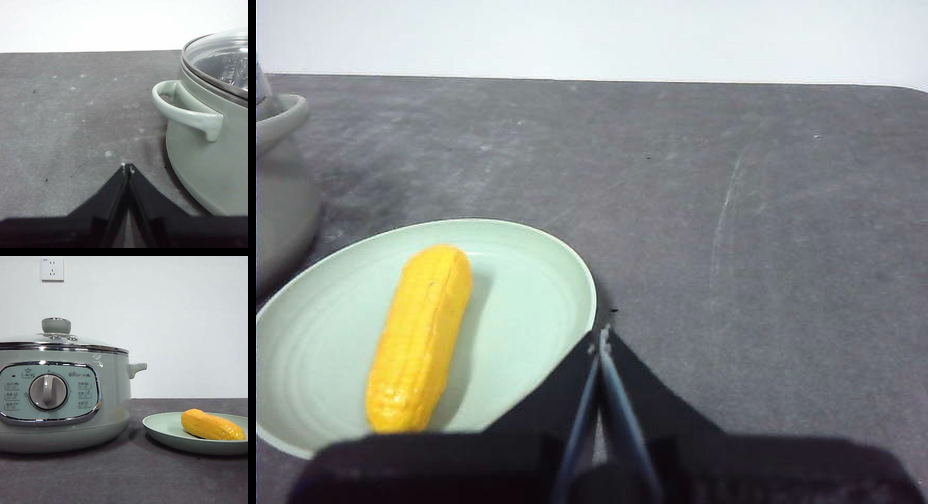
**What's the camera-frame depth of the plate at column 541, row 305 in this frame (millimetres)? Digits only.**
314

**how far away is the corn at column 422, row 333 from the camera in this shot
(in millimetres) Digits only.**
248

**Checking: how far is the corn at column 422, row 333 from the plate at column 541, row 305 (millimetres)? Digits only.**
85

